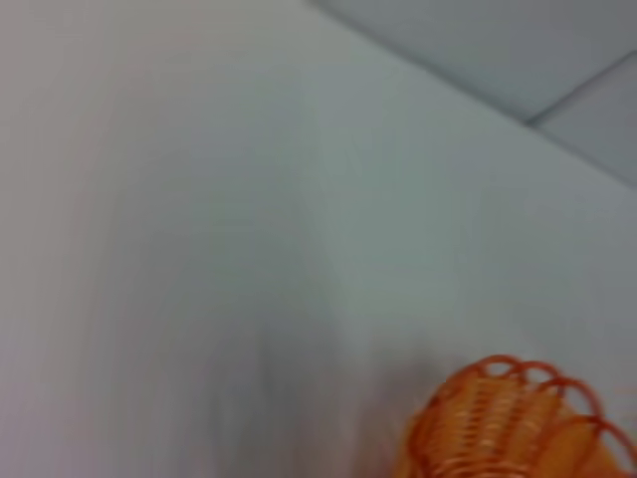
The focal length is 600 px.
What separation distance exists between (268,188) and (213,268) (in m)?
0.05

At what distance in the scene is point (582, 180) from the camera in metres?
0.53

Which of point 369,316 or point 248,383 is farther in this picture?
point 369,316

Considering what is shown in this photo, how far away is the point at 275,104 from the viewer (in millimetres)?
301

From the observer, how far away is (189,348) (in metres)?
0.21

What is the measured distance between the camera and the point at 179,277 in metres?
0.22

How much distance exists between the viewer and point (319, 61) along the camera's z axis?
344mm

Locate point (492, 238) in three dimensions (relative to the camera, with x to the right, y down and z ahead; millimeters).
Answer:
(113, -2, 381)

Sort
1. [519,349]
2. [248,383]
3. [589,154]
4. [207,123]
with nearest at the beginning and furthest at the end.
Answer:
1. [248,383]
2. [207,123]
3. [519,349]
4. [589,154]

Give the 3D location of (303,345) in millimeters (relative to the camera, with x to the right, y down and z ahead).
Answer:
(-4, 41, 242)

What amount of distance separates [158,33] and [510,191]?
26.6 centimetres

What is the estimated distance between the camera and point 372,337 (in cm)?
27.1

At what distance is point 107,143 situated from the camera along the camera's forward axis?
0.741 ft

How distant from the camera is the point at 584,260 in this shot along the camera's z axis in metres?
0.46

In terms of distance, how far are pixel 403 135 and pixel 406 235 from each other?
7.4 cm

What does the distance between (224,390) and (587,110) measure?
412mm

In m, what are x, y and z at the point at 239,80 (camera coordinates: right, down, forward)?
(-0.035, -0.078, 0.291)

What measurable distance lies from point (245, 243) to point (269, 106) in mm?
84

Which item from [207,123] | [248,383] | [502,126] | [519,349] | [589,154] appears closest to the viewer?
[248,383]

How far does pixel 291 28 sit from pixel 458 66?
143 mm

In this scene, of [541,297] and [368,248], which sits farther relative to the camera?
[541,297]

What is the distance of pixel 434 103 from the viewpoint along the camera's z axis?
411 millimetres
